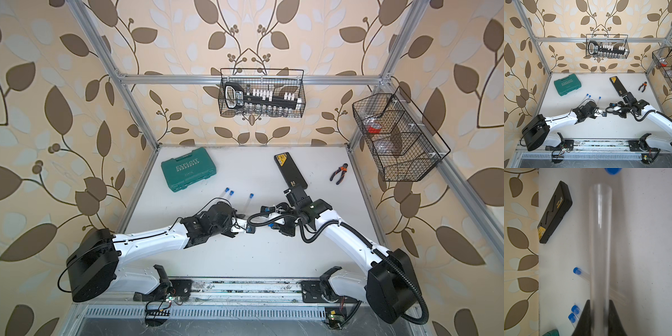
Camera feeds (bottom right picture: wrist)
Query: Estimate the distance from the camera to the point at (626,293). (in metres)
Result: 0.165 m
Query: Say whether the point at (568,176) is located less than 0.1 m from the camera that shot this. Return a boolean.
Result: False
Query: Say which is more distant from the camera: the point at (645,237) or the point at (580,254).
Result: The point at (580,254)
Query: So how far away from us is the point at (547,318) in this picture (metres)?
Result: 0.417 m
Query: How far is the point at (619,309) from me, looking through this camera (metres)?
Result: 0.175 m
Query: Compute the depth of the point at (581,294) in camera coordinates. (in metres)
Result: 0.259 m
